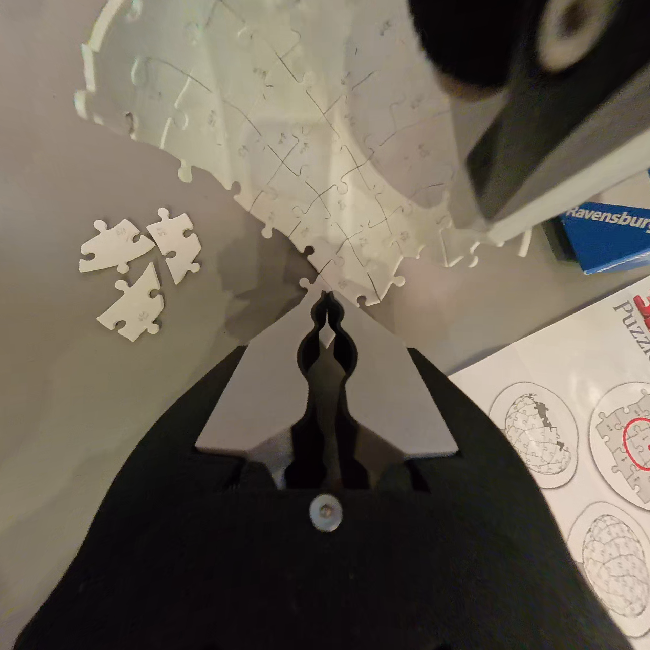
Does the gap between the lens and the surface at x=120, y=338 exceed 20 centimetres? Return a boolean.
False

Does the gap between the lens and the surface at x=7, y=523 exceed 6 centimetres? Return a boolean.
True

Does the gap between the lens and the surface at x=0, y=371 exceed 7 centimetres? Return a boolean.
True

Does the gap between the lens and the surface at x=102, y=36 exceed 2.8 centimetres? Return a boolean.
True

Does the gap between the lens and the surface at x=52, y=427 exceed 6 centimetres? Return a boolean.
True

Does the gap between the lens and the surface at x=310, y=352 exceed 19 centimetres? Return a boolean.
False

